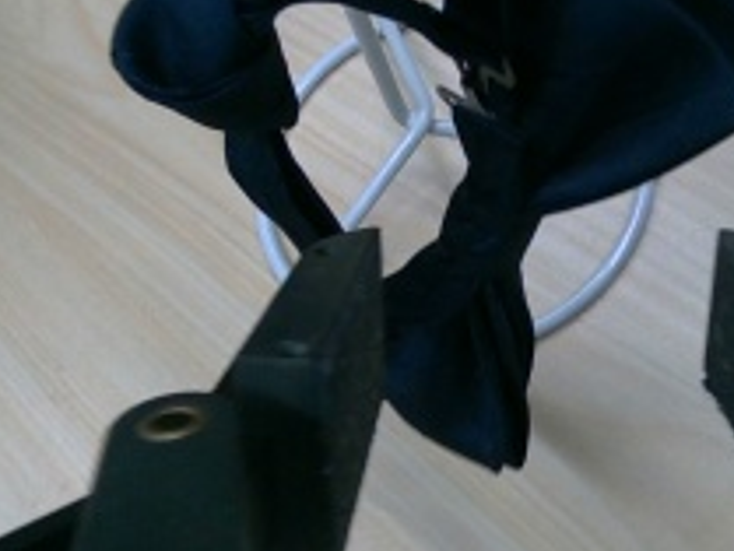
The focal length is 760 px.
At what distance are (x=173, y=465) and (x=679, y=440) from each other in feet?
0.572

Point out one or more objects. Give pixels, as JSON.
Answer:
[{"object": "tie", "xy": [486, 257]}]

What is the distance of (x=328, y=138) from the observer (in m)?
0.275

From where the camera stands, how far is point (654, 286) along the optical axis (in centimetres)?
21.9

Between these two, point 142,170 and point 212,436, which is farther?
point 142,170

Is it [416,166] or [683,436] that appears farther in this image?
[416,166]

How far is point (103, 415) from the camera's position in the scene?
0.854 feet

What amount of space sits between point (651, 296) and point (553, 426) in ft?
0.159

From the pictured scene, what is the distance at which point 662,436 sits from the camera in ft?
0.670

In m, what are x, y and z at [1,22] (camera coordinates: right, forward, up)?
(-0.154, 0.347, 0.109)

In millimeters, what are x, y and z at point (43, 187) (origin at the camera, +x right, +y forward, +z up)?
(-119, 305, 33)

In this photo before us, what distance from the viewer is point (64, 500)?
25.3 centimetres

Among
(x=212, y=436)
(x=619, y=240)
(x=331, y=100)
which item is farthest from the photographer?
(x=331, y=100)

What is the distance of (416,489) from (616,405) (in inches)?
2.45

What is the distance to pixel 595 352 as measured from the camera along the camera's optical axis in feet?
0.716

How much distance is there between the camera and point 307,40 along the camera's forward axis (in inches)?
11.64

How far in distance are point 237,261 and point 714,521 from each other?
0.555 feet

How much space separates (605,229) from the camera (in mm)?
231
